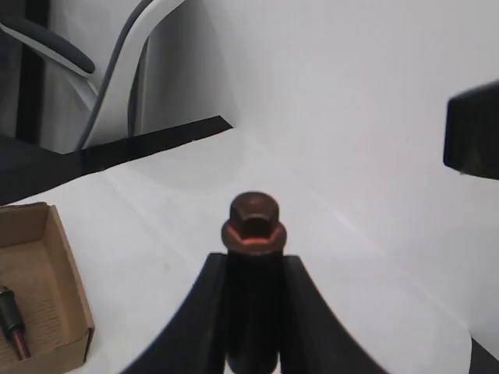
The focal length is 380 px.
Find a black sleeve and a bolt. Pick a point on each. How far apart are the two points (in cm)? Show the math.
Black sleeve: at (251, 312), depth ~ 10.4 cm
Bolt: at (256, 227), depth ~ 10.1 cm
Gap across the image ~ 2.3 cm
Depth gap = 10.4 - 10.1 = 0.3 cm
Distance = sqrt(gap across the image**2 + depth gap**2) = sqrt(2.3**2 + 0.3**2) = 2.3 cm
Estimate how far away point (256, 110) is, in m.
0.677
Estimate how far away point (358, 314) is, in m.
0.475
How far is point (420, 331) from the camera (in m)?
0.501
